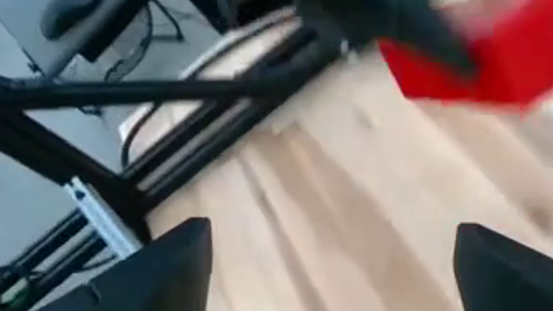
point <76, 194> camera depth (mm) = 574
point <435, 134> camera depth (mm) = 497
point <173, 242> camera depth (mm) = 93
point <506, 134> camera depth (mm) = 460
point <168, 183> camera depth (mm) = 640
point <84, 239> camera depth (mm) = 665
